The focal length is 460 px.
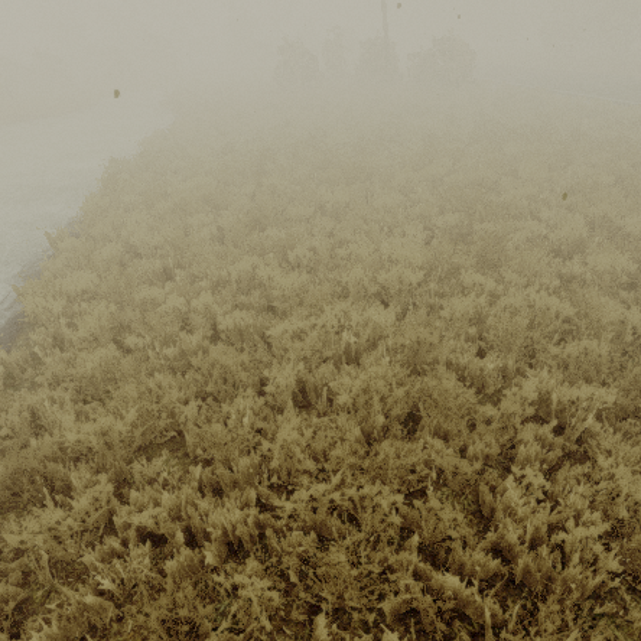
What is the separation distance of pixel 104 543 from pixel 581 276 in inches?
279

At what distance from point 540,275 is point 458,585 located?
517cm

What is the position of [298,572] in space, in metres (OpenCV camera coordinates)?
(-0.17, 1.93, 3.34)

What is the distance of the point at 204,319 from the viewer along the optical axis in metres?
6.08

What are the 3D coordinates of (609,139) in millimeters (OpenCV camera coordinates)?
(8543, -5254, 14622)

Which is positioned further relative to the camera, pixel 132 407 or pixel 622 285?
pixel 622 285

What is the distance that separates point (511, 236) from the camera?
8.21 meters

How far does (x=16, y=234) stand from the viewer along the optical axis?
10625 mm

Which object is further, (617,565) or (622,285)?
(622,285)

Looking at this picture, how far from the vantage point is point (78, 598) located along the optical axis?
293 cm

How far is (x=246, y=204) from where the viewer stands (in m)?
10.3

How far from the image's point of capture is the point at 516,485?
3645mm

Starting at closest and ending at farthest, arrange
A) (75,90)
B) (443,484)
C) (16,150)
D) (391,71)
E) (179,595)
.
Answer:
(179,595) → (443,484) → (16,150) → (391,71) → (75,90)

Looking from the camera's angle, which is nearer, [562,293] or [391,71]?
[562,293]

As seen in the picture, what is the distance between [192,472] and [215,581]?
3.88ft

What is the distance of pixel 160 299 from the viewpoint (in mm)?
6731

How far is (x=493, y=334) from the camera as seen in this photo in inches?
223

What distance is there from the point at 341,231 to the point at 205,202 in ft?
14.1

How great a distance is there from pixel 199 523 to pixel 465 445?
2.52 metres

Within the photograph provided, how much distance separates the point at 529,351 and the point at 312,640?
440 centimetres

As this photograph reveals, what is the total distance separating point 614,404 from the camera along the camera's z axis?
15.1ft

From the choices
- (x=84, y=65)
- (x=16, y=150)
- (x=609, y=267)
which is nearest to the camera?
(x=609, y=267)

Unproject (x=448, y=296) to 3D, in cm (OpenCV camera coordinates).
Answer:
(180, -30, 670)
